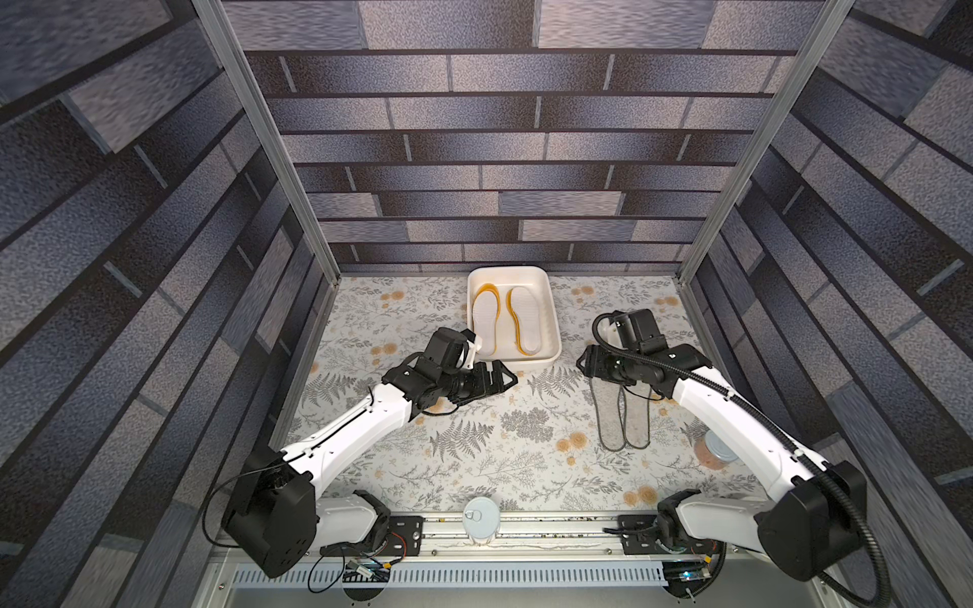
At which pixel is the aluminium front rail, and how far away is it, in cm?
(558, 533), 77.4 cm
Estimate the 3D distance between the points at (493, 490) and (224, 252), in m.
0.766
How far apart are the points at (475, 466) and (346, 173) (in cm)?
82.1
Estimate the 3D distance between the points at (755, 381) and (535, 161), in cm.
80.6
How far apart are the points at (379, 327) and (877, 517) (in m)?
1.158
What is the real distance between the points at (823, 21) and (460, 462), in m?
1.175
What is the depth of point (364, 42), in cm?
76.6
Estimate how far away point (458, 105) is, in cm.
86.8
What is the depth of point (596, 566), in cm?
72.7
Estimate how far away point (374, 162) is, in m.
0.971
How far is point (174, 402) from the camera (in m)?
0.641
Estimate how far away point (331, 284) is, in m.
1.270
